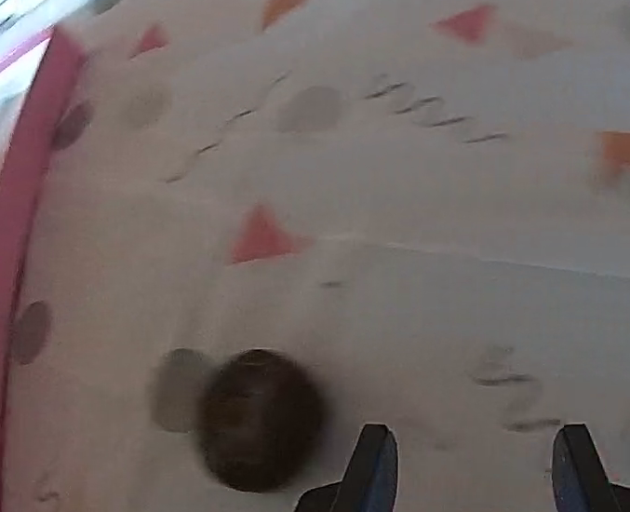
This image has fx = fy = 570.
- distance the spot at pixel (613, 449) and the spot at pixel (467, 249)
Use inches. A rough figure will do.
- 3 in
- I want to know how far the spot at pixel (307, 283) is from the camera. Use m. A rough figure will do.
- 0.21 m
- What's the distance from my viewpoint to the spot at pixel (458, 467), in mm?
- 157 mm
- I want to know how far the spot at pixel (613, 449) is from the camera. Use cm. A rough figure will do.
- 14 cm
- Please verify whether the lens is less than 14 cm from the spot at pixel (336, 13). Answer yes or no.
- no
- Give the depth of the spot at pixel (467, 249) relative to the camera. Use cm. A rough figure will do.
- 19 cm
